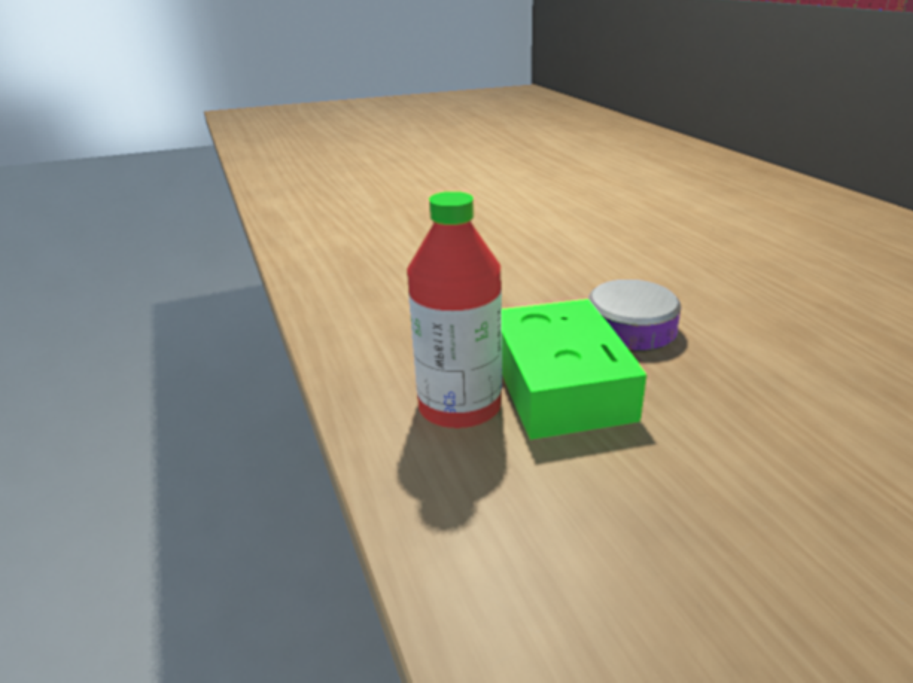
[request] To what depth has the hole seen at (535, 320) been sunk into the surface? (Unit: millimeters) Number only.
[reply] 4
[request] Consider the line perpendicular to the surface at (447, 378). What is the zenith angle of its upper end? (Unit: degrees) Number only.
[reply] 90
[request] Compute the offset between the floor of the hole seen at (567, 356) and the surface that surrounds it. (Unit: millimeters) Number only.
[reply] 4
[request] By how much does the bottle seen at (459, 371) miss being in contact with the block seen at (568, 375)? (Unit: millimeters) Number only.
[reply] 8
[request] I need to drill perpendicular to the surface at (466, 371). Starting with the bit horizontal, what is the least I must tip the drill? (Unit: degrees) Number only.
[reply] 0
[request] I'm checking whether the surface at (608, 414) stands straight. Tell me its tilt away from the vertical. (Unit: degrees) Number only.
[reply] 0
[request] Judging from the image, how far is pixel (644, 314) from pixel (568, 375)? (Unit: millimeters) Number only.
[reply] 131
